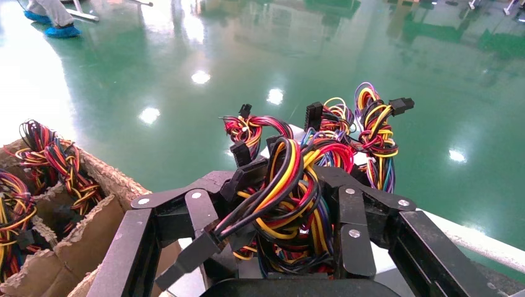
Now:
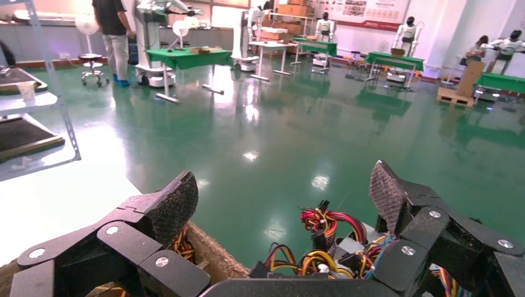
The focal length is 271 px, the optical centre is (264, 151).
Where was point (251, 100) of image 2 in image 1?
[188, 11]
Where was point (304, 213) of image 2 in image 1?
[226, 124]
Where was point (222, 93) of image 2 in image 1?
[151, 4]
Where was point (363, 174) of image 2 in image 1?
[313, 83]
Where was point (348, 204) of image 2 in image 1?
[300, 115]
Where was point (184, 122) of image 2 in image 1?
[111, 45]
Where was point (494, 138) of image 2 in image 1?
[438, 35]
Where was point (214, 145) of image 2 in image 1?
[151, 68]
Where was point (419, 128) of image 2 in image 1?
[368, 30]
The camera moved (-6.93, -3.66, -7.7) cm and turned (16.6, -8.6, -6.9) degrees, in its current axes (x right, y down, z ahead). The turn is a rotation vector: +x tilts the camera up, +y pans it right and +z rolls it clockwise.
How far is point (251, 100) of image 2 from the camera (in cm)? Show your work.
In image 1: (188, 11)
Lens distortion: small
Corrected for the turn = (188, 11) rotated by (-16.6, 8.6, 6.9) degrees = (246, 97)
Disparity in x = 246 - 251 = -5 px, too small to triangulate
Depth ~ 395.1 cm
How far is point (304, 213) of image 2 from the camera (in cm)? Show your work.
In image 1: (226, 124)
Lens distortion: small
Corrected for the turn = (226, 124) rotated by (-16.6, 8.6, 6.9) degrees = (266, 201)
Disparity in x = 266 - 304 = -38 px
Pixels from centre = 266 - 264 = 2 px
Depth = (focal length * move right - pixels from centre * move ahead) / disparity = (271 * (-6.93) - 2 * (-7.7)) / (-38) = (-1878.03 - (-15.4)) / (-38) = -1862.63 / (-38) = 49.0 cm
